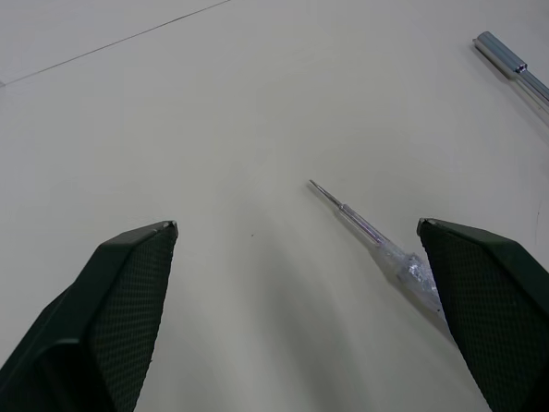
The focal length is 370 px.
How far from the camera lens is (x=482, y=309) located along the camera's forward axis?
73 millimetres

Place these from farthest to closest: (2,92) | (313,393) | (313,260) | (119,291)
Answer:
(2,92) > (313,260) > (313,393) > (119,291)

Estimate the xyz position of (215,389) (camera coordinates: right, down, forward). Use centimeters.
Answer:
(-2.2, 7.0, 13.8)

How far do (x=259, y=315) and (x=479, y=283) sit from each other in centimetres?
9.7

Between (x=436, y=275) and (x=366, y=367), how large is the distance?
0.207 ft

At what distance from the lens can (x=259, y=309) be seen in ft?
0.508

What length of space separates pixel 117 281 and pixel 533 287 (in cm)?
7.3

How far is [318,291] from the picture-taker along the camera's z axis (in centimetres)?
15.6

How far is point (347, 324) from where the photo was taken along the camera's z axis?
14.8 cm

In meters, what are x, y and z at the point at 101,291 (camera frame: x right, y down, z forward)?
(-0.030, 0.015, 0.062)

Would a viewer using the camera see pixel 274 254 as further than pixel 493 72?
No

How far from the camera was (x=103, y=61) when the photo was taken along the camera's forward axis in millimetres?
253

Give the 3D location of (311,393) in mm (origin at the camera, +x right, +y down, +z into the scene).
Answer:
(14, 71, 137)

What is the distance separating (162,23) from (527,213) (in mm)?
261

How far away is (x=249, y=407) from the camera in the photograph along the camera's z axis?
0.446 ft

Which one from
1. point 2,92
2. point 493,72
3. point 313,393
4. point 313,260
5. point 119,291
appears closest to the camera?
point 119,291

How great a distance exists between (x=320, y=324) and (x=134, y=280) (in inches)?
3.80

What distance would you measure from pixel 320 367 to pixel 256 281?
0.143ft

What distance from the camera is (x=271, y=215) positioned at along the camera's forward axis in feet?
0.575

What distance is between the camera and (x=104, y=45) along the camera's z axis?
262mm

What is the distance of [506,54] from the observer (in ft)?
0.659

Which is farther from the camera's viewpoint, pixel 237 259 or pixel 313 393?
pixel 237 259

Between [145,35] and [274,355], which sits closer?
[274,355]
